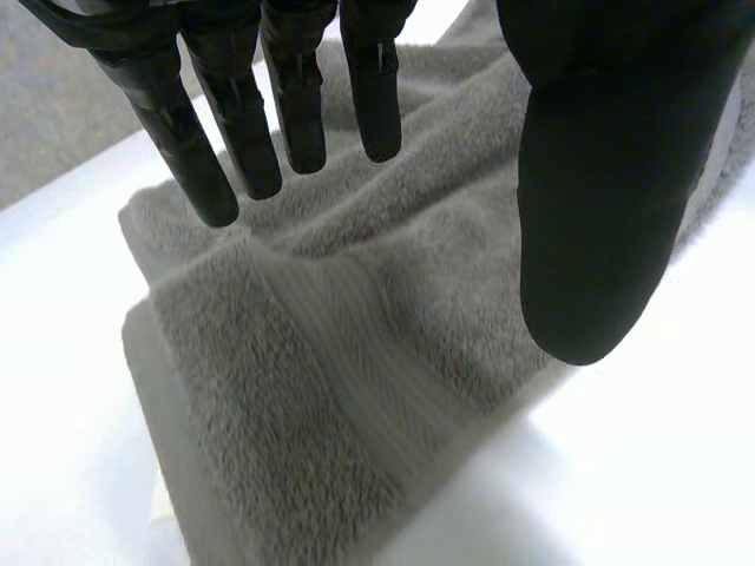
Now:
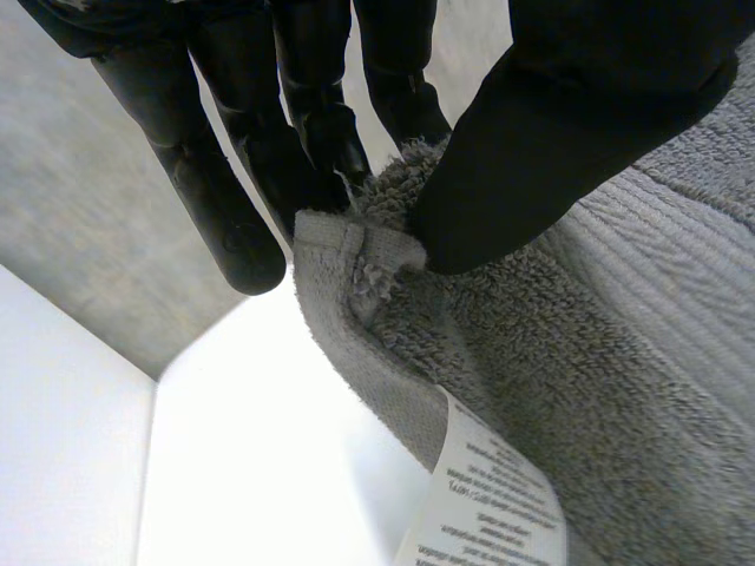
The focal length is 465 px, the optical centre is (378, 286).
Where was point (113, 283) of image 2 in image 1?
out of view
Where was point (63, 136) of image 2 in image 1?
out of view
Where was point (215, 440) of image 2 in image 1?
out of view
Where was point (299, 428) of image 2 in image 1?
[49, 306]
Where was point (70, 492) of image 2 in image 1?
out of view
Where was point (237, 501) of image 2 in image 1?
out of view
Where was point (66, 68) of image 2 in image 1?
out of view
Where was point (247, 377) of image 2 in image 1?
[10, 265]
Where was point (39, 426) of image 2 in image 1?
out of view
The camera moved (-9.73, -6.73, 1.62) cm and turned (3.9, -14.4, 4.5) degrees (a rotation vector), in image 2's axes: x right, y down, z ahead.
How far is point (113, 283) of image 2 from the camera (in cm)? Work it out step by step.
Same point in image 1: out of view, so can't triangulate
Depth ≈ 61.9 cm
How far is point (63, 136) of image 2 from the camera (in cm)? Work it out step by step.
Same point in image 1: out of view, so can't triangulate
Depth ≈ 53.9 cm
